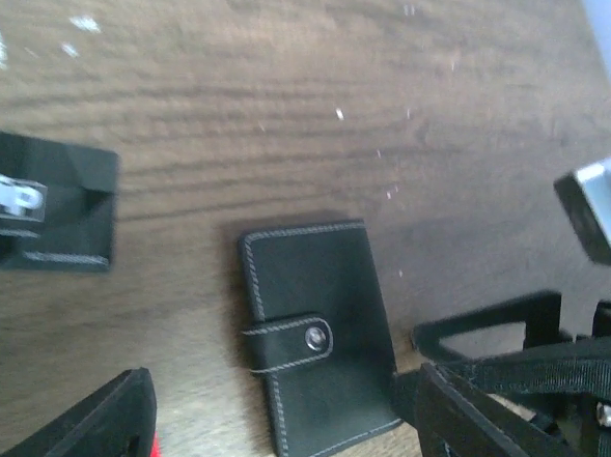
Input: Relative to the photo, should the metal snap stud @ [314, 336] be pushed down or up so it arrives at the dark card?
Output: up
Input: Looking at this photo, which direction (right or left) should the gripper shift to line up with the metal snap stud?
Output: right
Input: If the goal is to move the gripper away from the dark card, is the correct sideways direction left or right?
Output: right
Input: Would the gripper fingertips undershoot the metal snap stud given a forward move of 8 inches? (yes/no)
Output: no
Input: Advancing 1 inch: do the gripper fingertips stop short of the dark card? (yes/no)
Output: yes
